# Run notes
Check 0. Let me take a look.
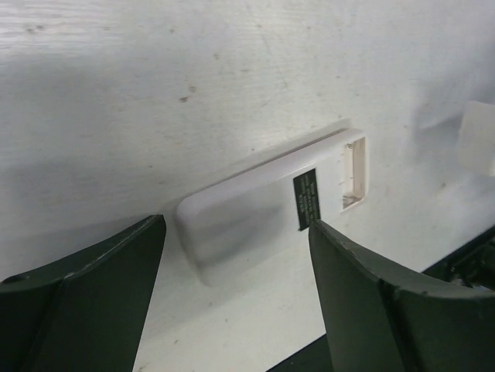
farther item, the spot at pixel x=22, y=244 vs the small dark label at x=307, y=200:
The small dark label at x=307, y=200
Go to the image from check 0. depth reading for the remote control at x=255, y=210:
0.16 m
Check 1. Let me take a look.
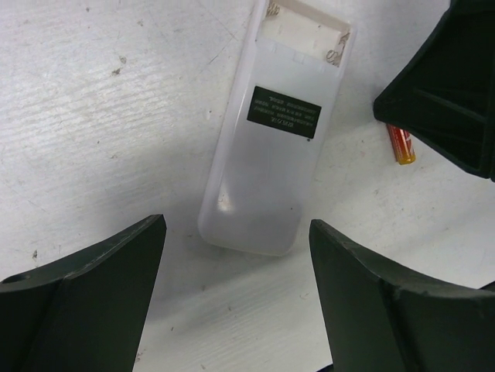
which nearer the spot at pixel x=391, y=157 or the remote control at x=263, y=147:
The remote control at x=263, y=147
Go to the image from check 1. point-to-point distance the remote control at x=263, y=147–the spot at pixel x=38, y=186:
0.11 m
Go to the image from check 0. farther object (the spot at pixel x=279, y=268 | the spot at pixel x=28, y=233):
The spot at pixel x=279, y=268
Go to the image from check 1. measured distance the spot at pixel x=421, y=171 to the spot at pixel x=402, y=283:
0.15 m
